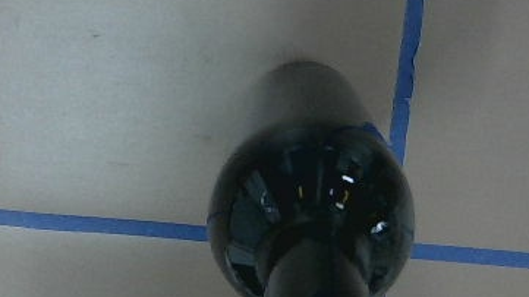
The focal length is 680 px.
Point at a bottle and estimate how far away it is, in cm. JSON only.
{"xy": [309, 220], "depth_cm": 20.7}
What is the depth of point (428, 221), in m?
0.396
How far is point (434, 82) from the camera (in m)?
0.378
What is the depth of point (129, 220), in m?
0.401
